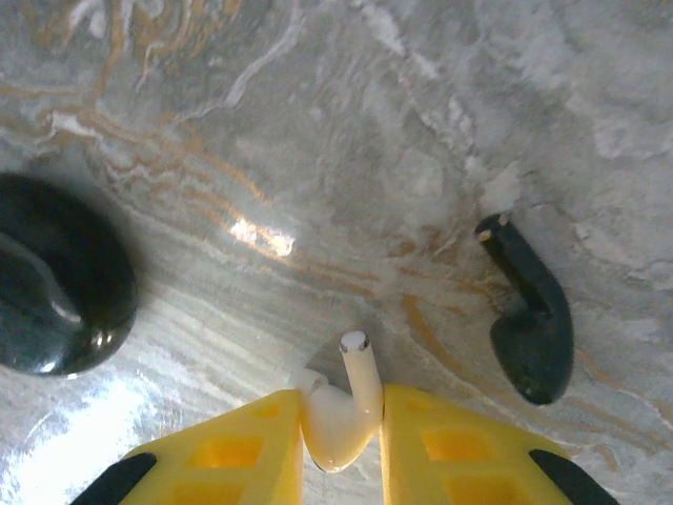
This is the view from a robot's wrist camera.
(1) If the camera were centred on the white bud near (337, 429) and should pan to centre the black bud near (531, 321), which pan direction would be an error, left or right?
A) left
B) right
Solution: A
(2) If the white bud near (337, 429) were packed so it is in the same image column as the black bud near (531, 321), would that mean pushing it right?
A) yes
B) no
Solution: A
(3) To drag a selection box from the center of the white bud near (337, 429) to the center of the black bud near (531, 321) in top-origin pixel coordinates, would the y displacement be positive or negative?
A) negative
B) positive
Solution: A
